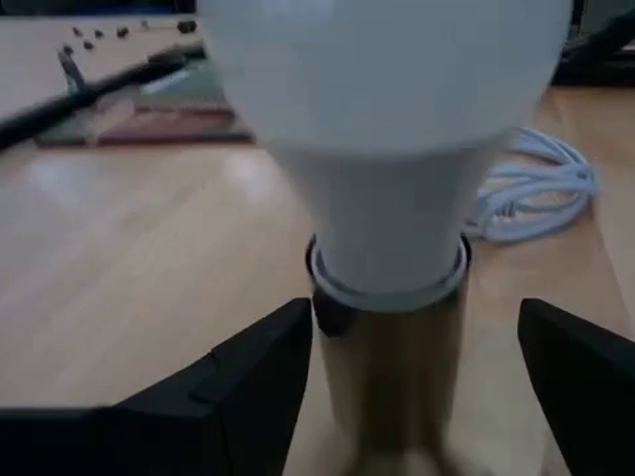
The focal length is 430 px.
(1) What two moves in the plane at right angles to the fingers would put the TCP in line with the bulb located at (385, 132) in centimeters? Roughly is fine. Reply in plain English.
Solution: 1cm to the left and 5cm up to line up with the bulb located at (385, 132).
